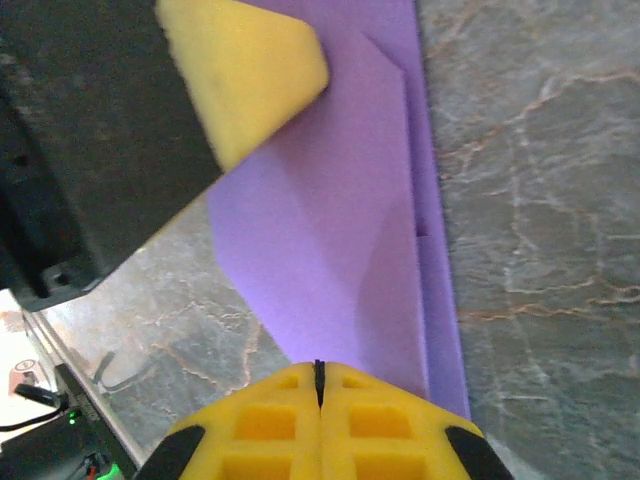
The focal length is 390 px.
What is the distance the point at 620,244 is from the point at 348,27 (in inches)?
2.87

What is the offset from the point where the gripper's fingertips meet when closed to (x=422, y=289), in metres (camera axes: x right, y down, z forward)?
(0.023, -0.023, -0.002)

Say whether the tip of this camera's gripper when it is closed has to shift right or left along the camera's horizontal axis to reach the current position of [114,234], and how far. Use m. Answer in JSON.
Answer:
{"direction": "left", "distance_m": 0.043}

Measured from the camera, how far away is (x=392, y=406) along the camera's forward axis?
0.071 meters

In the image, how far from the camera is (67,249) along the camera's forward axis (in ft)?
0.291

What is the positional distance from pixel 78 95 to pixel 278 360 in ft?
0.334

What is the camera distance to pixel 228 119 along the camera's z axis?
0.077 metres

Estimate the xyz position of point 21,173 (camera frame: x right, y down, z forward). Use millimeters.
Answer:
(-62, -13, 79)

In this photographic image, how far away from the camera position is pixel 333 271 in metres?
0.111

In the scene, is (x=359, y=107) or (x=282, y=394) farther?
(x=359, y=107)

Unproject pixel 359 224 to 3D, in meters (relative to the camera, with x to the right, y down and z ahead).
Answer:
(0.009, -0.003, 0.101)

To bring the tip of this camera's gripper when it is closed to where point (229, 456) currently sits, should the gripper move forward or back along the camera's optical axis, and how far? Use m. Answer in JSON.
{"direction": "back", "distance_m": 0.035}

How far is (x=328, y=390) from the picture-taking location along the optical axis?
76 mm

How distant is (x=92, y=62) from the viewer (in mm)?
71

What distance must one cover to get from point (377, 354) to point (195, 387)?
126 millimetres

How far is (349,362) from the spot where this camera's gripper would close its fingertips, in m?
0.021

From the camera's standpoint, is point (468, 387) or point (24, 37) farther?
point (468, 387)

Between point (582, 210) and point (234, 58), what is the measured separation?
7.0 cm

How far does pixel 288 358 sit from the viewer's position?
5.30 inches

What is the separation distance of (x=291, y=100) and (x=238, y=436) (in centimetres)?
6.8

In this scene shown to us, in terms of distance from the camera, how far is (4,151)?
77 mm

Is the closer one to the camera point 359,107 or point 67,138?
point 67,138

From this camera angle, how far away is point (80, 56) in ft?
0.230

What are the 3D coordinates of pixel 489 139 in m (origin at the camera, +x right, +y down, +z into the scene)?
(0.032, -0.019, 0.076)

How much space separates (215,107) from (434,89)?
45 millimetres
